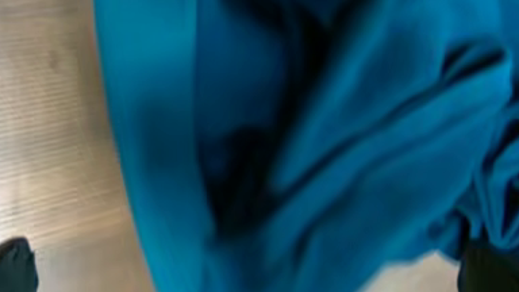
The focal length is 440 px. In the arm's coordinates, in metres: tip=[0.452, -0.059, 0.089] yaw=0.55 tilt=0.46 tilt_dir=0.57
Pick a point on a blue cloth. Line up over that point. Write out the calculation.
Blue cloth: pixel (375, 110)
Where the gripper would land: (148, 107)
Error right in the image ≈ 0.087 m
Error up in the image ≈ -0.009 m
Image right, in the arm's axes = (cos(yaw), sin(yaw)) = (cos(0.55), sin(0.55)) = (0.853, 0.523)
Image up, in the arm's axes = (-sin(yaw), cos(yaw)) = (-0.523, 0.853)
Move = error right × image right + error up × image up = 0.087 × (0.853, 0.523) + (-0.009) × (-0.523, 0.853) = (0.079, 0.038) m
New position = tip + move = (0.452, -0.059) + (0.079, 0.038) = (0.531, -0.021) m
Distance to move = √(0.079² + 0.038²) = 0.088 m
Lined up to begin with (within 0.02 m)? 0.088 ≥ 0.02, so no
